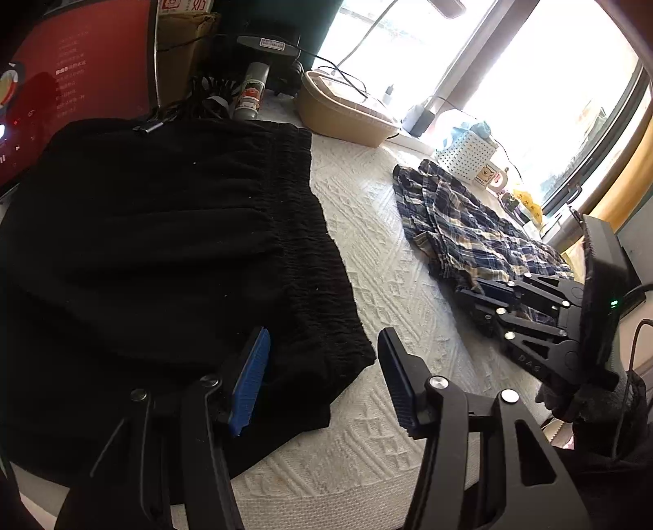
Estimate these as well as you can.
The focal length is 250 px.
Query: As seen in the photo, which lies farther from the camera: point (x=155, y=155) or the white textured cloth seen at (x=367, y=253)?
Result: white textured cloth seen at (x=367, y=253)
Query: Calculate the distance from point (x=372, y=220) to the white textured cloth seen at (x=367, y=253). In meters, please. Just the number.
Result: 0.05
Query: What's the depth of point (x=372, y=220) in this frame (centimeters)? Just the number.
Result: 25
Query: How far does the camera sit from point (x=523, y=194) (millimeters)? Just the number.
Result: 528
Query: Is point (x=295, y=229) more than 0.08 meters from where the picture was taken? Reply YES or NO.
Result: YES
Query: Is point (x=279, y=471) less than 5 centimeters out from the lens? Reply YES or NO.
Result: NO
